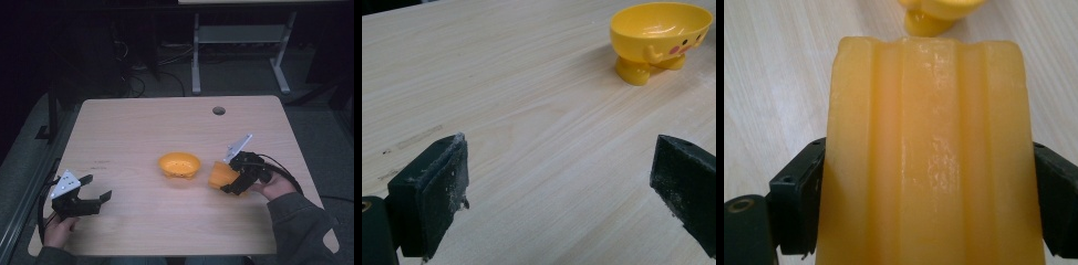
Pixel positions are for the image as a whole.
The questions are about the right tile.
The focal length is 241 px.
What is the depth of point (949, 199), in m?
0.073
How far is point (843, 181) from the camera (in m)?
0.075
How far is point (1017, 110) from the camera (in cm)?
8.0
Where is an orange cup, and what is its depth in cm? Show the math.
Pixel: (931, 160)
Edge pixels: (826, 150), (1033, 150)
Size in the image = 1033 - 826 = 207 px
Actual size ~ 6.7 cm
Distance = focal length * actual size / size in the image = 241 * 6.7 / 207 = 7.8 cm
